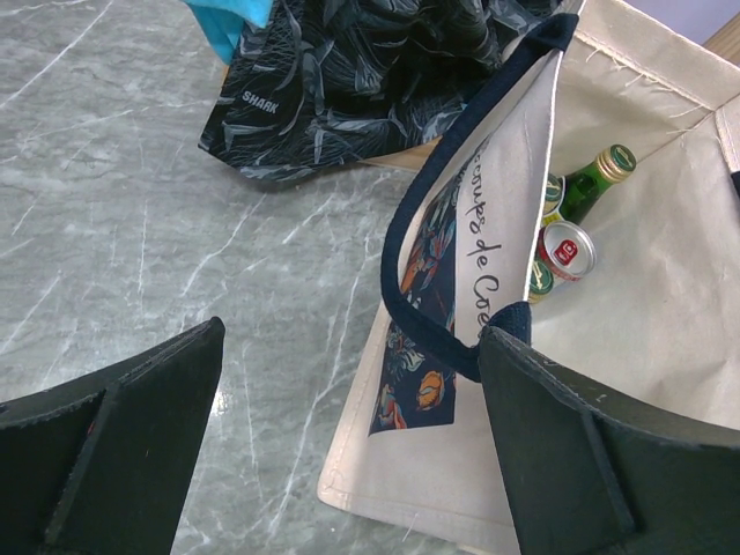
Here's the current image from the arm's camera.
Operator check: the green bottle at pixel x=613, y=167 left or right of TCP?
Right
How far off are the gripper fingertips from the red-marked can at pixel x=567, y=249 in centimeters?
27.5 centimetres
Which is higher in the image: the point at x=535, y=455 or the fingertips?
The fingertips
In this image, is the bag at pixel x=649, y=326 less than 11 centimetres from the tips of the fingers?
No
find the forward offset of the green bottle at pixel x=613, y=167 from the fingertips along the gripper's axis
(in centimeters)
20.8 centimetres
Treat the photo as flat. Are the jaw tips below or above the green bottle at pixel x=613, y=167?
Below
